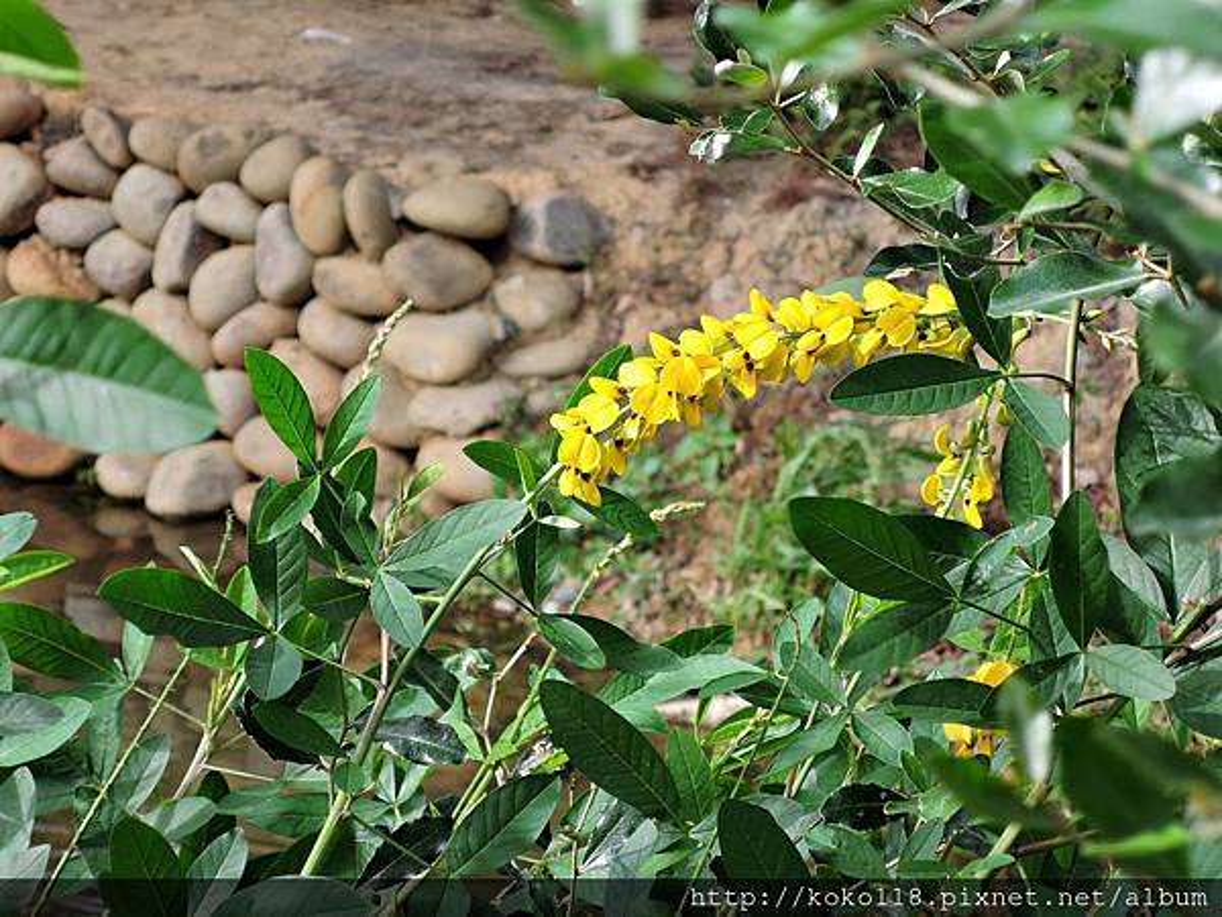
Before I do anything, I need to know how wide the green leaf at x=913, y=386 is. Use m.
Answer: 0.021
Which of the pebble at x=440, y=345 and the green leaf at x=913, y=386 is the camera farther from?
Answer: pebble
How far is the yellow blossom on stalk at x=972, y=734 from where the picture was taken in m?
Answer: 0.860
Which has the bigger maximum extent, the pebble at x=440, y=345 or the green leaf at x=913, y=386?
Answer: pebble
